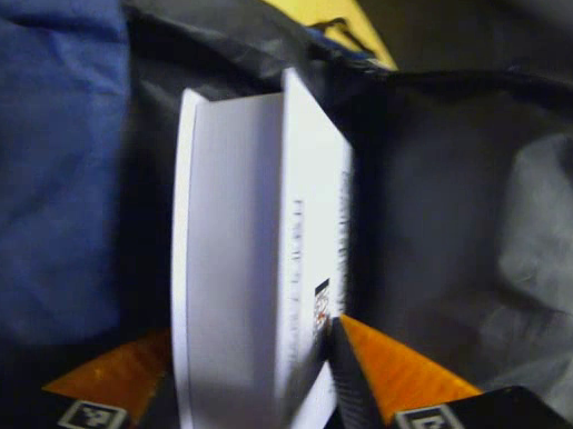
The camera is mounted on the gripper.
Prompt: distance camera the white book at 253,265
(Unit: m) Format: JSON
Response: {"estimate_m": 0.091}

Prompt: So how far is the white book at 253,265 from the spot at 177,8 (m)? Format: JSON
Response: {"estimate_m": 0.111}

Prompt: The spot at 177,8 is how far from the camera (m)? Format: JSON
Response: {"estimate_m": 0.108}

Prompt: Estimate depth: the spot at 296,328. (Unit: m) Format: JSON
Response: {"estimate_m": 0.097}

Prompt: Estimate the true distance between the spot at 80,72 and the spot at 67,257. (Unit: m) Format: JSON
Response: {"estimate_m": 0.068}

